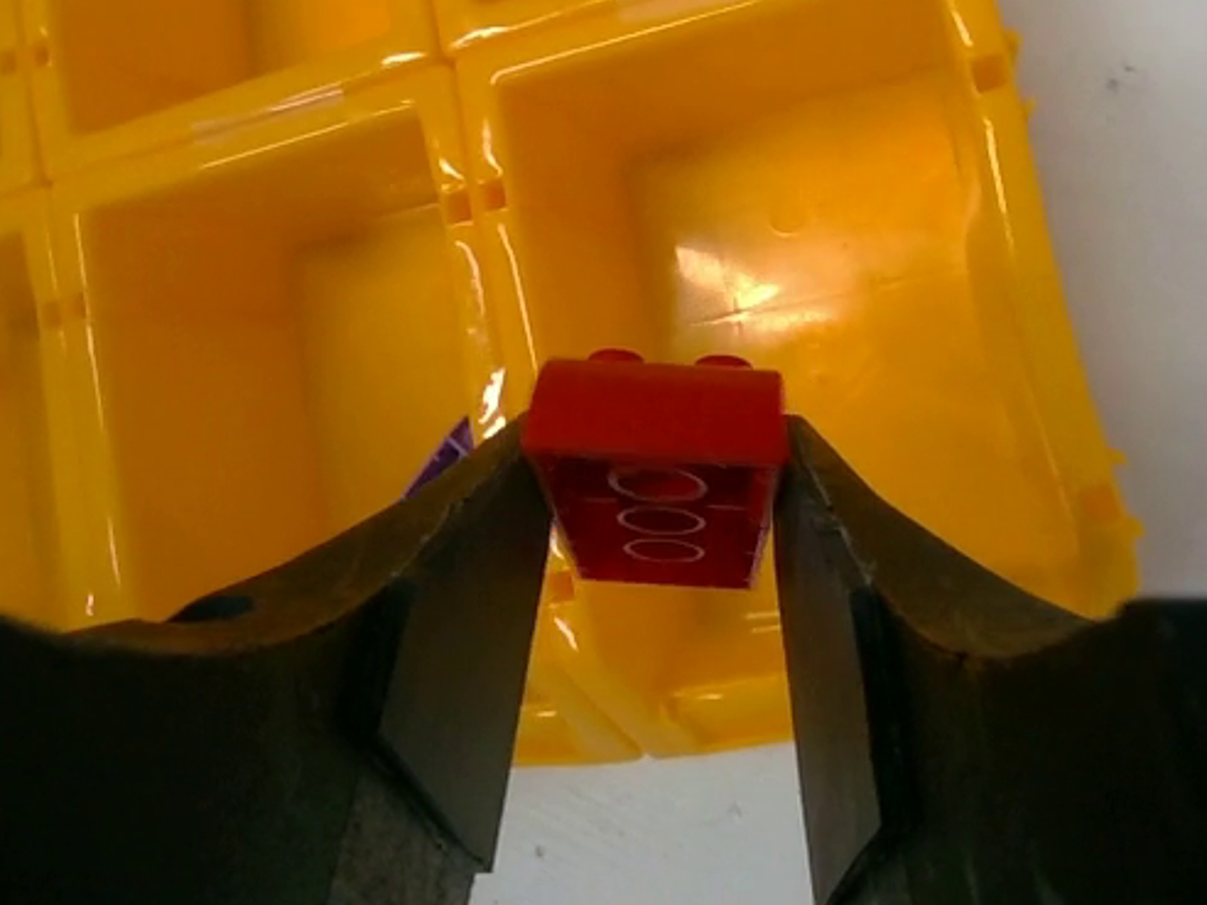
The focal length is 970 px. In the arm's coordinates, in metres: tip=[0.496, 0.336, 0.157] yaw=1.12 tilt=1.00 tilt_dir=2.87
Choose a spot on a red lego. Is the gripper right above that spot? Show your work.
Red lego: pixel (656, 457)
Spot straight below the gripper: (659, 435)
Error right in the picture: about 0.009 m
Error up in the picture: about -0.002 m
Picture right, in the arm's axes = (cos(yaw), sin(yaw)) = (cos(1.12), sin(1.12)) = (0.436, 0.900)
Picture up, in the arm's axes = (-sin(yaw), cos(yaw)) = (-0.900, 0.436)
Move = error right * picture right + error up * picture up = 0.009 * (0.436, 0.900) + (-0.002) * (-0.900, 0.436) = (0.006, 0.007) m
New position = tip + move = (0.496, 0.336) + (0.006, 0.007) = (0.502, 0.343) m
Distance to move = sqrt(0.006^2 + 0.007^2) = 0.009 m
Lined up (within 0.02 m)? 0.009 < 0.02, so yes
